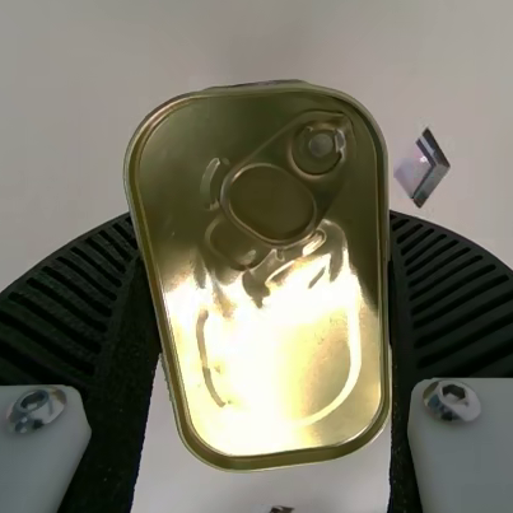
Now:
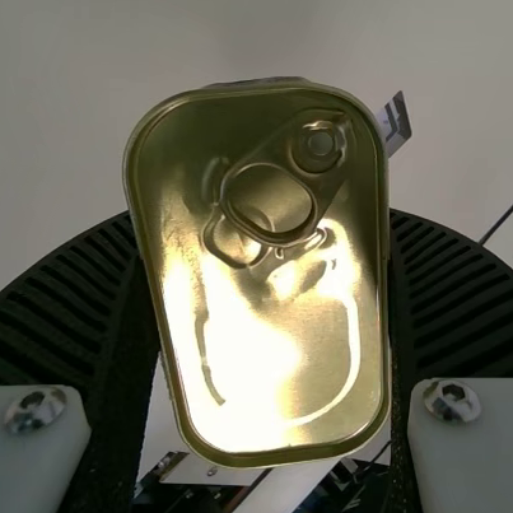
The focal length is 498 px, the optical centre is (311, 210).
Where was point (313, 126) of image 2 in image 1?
moved
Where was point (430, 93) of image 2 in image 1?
[460, 124]
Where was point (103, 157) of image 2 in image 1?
hidden
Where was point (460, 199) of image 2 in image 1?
out of view
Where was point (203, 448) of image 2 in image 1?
on the gripper
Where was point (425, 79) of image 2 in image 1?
[450, 112]
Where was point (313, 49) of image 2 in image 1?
hidden
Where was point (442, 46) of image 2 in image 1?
[459, 80]
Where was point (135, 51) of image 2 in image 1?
hidden
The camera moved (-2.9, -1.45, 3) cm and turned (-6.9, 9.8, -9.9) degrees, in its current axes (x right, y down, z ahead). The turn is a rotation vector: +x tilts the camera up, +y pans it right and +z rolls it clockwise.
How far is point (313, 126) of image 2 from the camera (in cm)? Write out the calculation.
In image 1: it moved, so can't triangulate
Depth by eye: about 10.5 cm
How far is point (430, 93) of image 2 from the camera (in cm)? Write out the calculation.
In image 1: (460, 124)
Lens distortion: small
Without the rotation = (460, 124) rotated by (6.9, -9.8, 9.9) degrees = (391, 85)
Disparity in x = 391 - 430 = -39 px
Pixels from centre = 391 - 311 = 80 px
Depth = (focal length * move right - pixels from centre * move ahead) / disparity = (498 * (-2.9) - 80 * 3) / (-39) = (-1444.2 - 240) / (-39) = -1684.2 / (-39) = 43.2 cm
